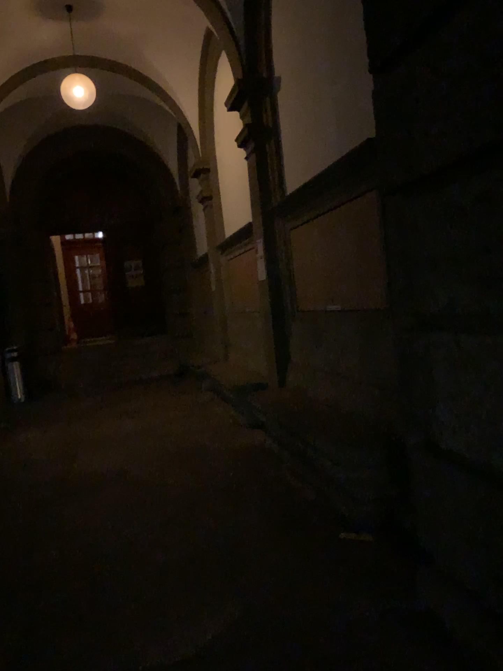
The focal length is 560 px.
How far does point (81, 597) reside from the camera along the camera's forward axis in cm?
281

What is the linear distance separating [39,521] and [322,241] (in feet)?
9.65

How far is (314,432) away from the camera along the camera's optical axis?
417cm

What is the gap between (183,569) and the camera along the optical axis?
3.00m

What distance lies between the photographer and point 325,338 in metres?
4.55

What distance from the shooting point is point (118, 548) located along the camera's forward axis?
3.36 metres

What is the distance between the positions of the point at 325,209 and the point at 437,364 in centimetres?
246

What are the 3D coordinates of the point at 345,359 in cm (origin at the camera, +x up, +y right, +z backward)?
(-23, 72, -422)

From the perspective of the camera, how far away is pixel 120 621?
8.40 feet

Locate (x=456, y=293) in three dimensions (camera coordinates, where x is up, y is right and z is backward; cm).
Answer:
(12, 72, -196)

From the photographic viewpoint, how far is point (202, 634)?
240 cm

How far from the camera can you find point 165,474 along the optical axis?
4.70 metres

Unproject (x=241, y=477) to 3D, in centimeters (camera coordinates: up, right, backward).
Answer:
(-118, -7, -445)

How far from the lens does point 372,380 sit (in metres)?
3.73
